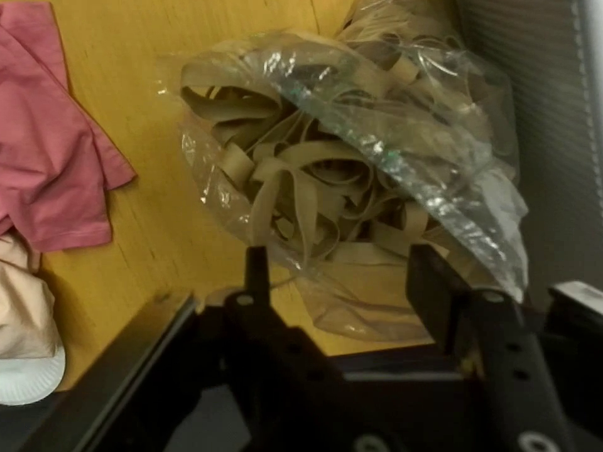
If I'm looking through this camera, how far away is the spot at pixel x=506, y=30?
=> 27.5 centimetres
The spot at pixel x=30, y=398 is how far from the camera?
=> 54.4 centimetres
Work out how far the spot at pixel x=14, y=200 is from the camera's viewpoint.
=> 36.7 centimetres
